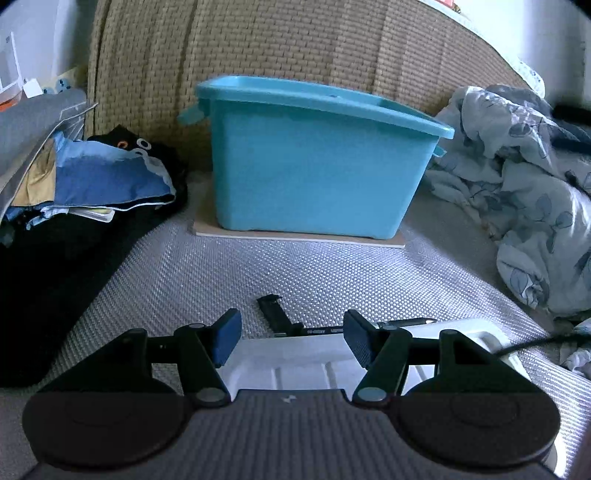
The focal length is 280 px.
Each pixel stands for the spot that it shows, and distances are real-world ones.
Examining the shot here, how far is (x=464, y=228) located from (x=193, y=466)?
42.5 cm

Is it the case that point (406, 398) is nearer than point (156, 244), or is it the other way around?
point (406, 398)

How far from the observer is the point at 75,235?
202mm

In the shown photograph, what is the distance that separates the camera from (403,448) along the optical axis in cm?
4.2

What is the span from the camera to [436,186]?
401 millimetres

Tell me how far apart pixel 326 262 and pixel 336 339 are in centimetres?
10.9

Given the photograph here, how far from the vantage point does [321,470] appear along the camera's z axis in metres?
0.04

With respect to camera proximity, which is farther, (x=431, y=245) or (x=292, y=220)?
(x=431, y=245)

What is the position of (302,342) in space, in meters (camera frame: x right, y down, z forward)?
(0.007, 0.062, 0.174)

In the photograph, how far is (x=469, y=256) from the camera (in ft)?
1.05

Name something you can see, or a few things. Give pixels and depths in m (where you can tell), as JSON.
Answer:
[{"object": "flowered quilt", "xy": [517, 185], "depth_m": 0.287}, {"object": "printed bar", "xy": [272, 312], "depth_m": 0.212}, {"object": "dark pen", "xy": [406, 322]}, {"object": "woven headboard", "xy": [259, 48], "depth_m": 0.368}, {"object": "white plastic tray", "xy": [288, 364], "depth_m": 0.162}, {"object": "turquoise plastic bin", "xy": [314, 166], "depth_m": 0.251}]

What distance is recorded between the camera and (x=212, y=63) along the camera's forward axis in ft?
1.20

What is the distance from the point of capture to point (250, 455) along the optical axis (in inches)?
1.64

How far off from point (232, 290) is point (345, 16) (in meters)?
0.48

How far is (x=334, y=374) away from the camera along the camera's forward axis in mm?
159

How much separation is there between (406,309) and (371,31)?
0.47 metres

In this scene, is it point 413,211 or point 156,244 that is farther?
point 413,211

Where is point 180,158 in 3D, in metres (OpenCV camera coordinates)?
(-0.190, -0.150, 0.424)
